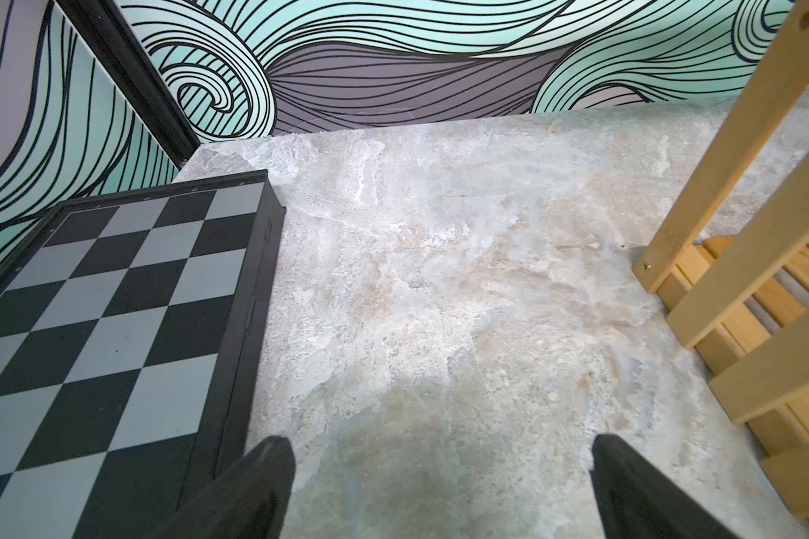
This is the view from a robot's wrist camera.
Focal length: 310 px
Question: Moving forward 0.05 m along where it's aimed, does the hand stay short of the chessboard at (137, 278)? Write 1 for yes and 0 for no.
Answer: 1

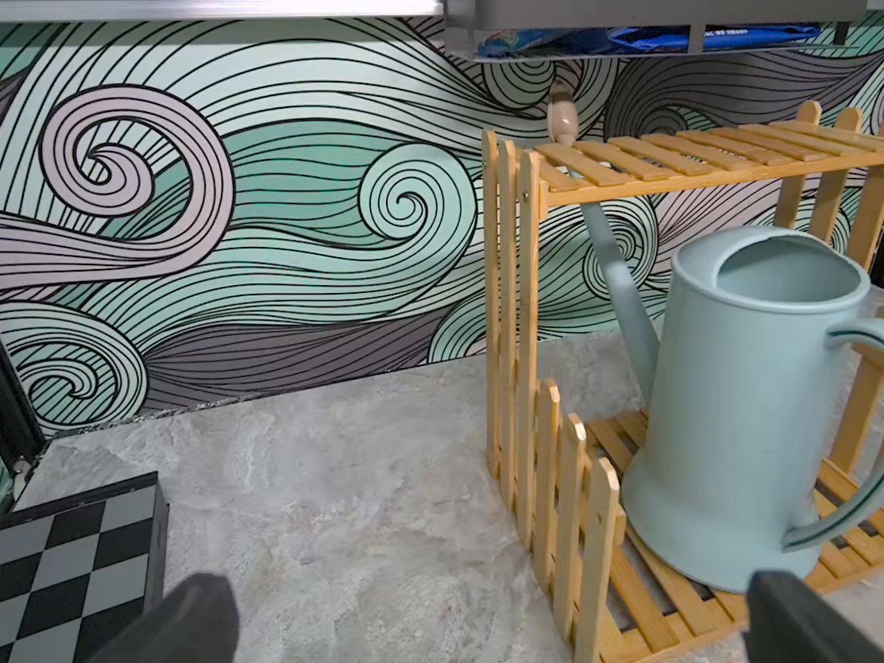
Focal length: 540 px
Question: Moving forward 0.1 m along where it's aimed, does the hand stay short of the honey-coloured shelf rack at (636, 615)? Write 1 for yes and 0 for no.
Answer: 1

